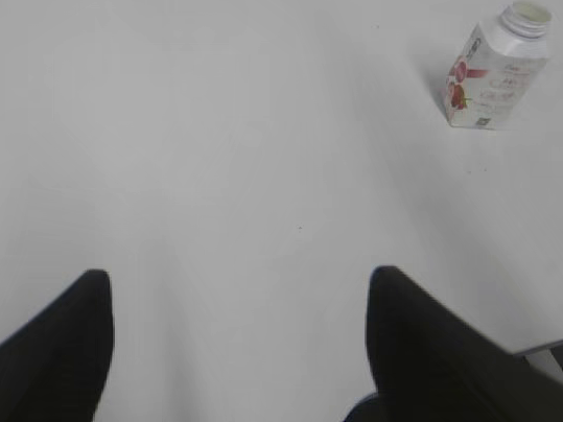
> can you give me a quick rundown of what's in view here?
it's a mostly bare white tabletop with one small white container near the top right corner, printed with red fruit and with a round neck on top. two dark gripper fingers poke in from the bottom, and a bit of something dark shows past the table edge at the bottom right.
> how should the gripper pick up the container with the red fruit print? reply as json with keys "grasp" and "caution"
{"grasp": "close on opposite sides of the body, below the neck", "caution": "squeeze gently and keep it upright in case there's liquid inside"}
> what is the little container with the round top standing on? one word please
table
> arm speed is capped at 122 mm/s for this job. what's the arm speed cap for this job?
122 mm/s
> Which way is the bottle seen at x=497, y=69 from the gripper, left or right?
From what I can see, right.
